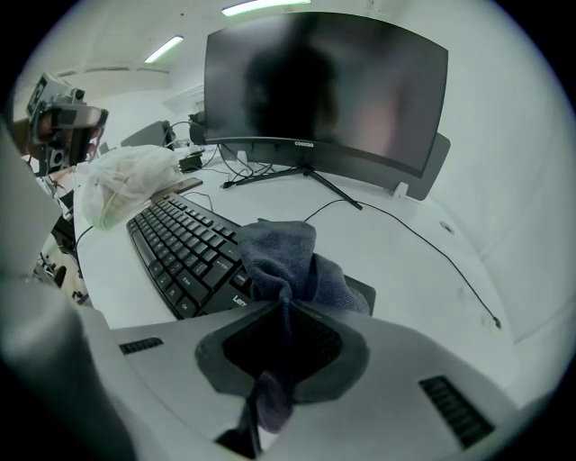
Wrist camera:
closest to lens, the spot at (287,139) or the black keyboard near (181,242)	The black keyboard near (181,242)
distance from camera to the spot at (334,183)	0.388 m
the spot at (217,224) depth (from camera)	0.187 m
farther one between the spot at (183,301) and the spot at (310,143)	The spot at (310,143)
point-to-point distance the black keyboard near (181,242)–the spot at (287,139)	0.307 m
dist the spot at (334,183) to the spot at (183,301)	0.431 m
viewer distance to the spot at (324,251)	0.192 m
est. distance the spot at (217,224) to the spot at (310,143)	0.267 m
